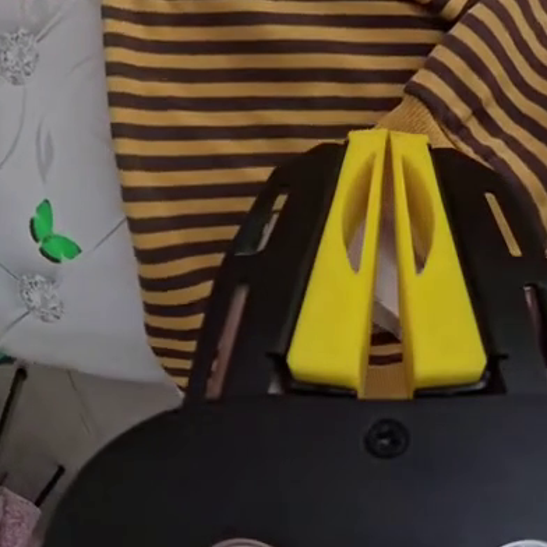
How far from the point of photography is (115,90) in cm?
16.6

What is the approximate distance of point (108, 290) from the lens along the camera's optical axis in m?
0.23

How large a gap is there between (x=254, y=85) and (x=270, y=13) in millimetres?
35

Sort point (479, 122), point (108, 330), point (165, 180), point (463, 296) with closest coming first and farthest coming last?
point (463, 296), point (479, 122), point (165, 180), point (108, 330)

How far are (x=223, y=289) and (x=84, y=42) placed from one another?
17.6cm

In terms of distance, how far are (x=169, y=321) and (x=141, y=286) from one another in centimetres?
2.2

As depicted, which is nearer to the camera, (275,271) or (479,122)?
(275,271)

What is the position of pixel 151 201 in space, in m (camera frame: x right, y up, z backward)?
(-0.058, 0.030, -0.184)

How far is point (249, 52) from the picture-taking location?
164 millimetres

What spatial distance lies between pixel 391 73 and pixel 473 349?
14.7cm

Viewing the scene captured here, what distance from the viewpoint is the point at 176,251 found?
0.634ft

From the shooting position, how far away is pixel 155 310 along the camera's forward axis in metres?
0.20

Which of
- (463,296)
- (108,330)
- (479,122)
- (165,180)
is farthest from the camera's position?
(108,330)

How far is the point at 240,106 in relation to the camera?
17.6 cm

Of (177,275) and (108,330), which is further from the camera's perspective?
(108,330)

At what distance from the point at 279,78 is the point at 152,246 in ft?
0.32

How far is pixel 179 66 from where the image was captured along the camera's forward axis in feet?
0.56

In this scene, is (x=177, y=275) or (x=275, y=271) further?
(x=177, y=275)

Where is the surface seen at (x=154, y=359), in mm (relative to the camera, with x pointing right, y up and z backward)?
(-75, -56, -250)

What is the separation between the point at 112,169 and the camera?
0.657 ft

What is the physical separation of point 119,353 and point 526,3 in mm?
309

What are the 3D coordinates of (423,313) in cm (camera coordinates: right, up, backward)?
(2.8, -0.9, -7.2)

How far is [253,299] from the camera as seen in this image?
8.1 centimetres
